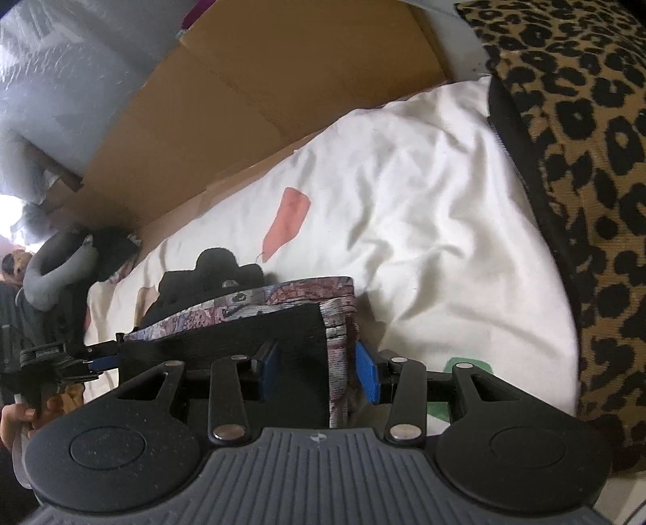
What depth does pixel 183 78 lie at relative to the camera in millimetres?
298

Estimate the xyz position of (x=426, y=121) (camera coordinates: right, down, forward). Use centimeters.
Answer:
(9.0, -13.1, 22.3)

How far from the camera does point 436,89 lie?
0.245 meters

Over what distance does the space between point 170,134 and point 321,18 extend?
0.302m

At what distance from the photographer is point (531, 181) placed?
0.465 feet

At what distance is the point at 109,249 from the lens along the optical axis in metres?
0.633

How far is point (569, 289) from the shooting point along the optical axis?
0.379 feet

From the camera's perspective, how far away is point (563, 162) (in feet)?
0.294

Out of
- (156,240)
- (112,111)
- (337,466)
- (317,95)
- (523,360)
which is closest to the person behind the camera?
(337,466)

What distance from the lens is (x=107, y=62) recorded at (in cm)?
30.1

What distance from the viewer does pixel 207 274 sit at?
230mm

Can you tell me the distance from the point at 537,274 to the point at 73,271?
832mm

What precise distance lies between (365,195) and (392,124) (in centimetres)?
7.0

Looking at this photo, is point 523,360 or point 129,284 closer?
point 523,360

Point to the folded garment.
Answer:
(258,323)

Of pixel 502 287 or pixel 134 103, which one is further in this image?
pixel 134 103

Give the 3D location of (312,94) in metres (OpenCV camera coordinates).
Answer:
(-0.010, -0.214, 0.312)

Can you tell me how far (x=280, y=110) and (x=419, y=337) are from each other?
12.62 inches
